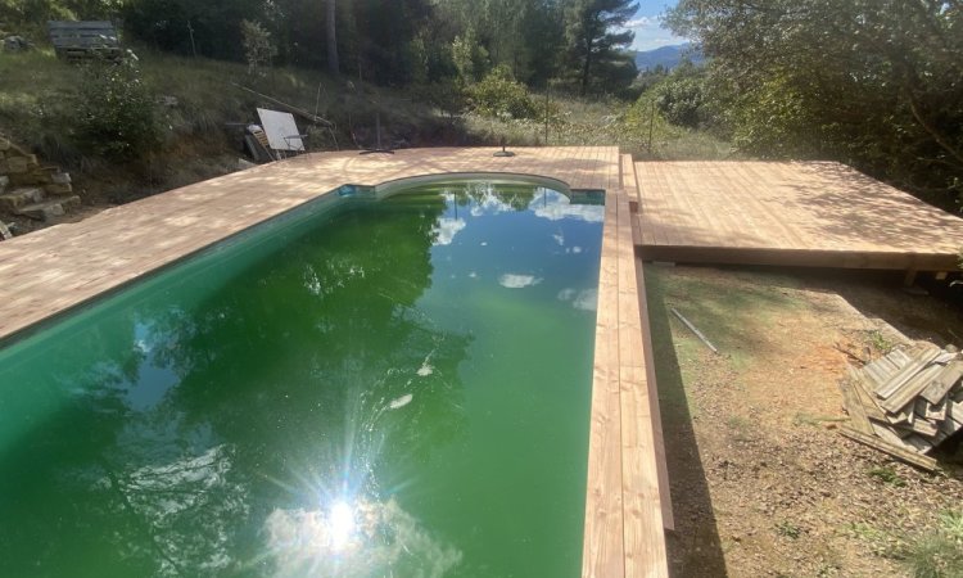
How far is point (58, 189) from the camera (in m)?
5.10
